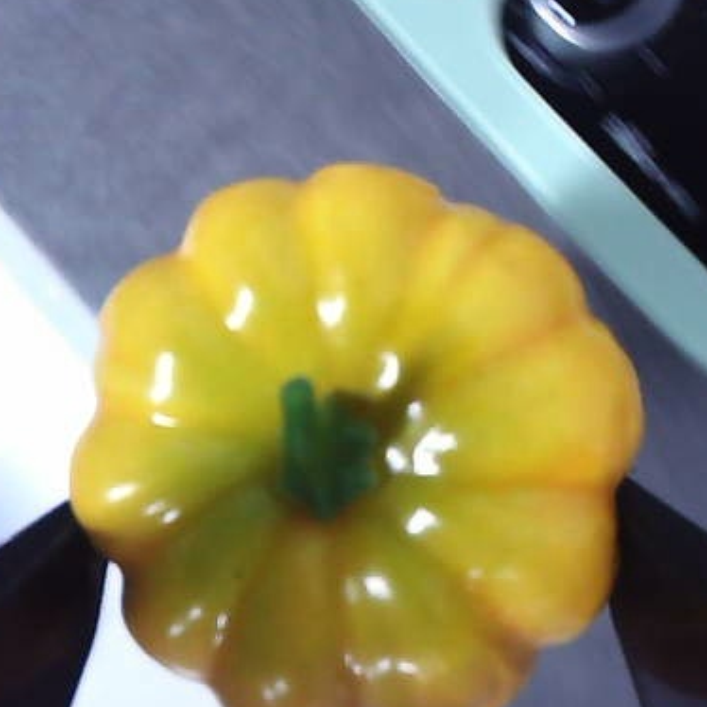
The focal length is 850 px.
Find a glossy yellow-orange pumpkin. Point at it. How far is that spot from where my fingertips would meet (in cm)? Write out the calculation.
Where the fingertips would meet: at (358, 508), depth ≈ 12.3 cm
Glossy yellow-orange pumpkin: at (356, 452), depth ≈ 10.3 cm
Forward = object depth - fingertip depth = 10.3 - 12.3 = -2.0 cm
Right of the fingertips ≈ 0.0 cm
Down from the fingertips ≈ -1.1 cm
Total distance = sqrt(forward^2 + right^2 + down^2) = sqrt((-2.0)^2 + 0.0^2 + (-1.1)^2) = 2.3 cm
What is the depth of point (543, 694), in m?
0.287
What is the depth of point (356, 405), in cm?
10.5
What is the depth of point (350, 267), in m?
0.105
